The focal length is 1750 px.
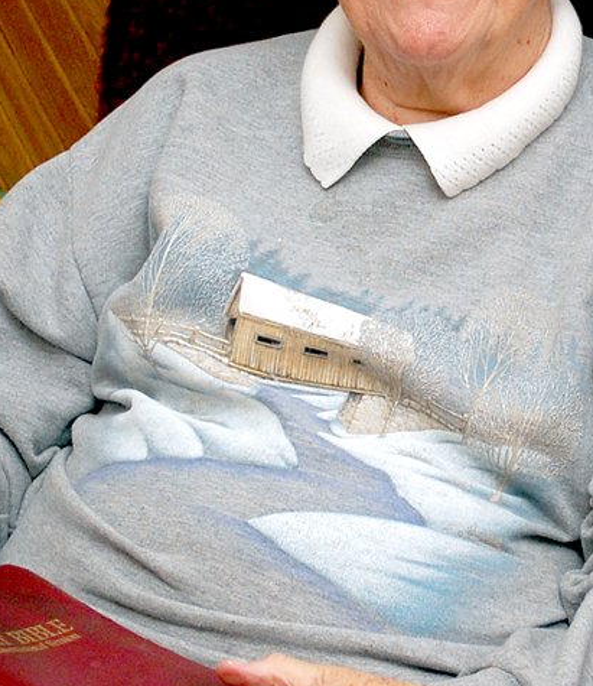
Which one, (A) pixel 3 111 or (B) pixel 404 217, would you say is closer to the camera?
(B) pixel 404 217

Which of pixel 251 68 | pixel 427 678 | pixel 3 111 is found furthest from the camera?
pixel 3 111

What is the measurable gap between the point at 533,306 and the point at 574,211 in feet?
0.28

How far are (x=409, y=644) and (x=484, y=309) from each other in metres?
0.26

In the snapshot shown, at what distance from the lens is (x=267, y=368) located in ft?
4.70

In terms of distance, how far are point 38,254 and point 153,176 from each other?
0.41 feet

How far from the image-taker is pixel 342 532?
1.37 m

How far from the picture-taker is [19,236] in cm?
155

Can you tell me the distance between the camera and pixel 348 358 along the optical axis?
141 cm

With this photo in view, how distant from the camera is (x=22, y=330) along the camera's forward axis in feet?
5.10

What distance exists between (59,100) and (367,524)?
1.04 metres

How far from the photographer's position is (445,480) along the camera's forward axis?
1.38 meters

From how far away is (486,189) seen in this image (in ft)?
4.61

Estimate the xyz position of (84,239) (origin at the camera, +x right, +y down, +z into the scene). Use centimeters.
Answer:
(-19, -9, 154)

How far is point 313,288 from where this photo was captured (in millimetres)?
1426

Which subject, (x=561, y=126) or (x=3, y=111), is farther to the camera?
(x=3, y=111)

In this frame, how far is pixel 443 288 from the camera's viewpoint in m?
1.39

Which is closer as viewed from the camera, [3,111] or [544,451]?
[544,451]

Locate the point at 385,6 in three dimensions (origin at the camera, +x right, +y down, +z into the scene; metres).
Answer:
(0.07, -0.28, 1.42)

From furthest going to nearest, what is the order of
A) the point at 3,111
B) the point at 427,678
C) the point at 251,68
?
the point at 3,111
the point at 251,68
the point at 427,678

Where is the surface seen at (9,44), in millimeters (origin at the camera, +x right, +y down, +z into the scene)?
(-377, -391, 2276)

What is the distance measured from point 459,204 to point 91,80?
0.89 metres

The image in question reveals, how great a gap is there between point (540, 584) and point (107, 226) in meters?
0.48
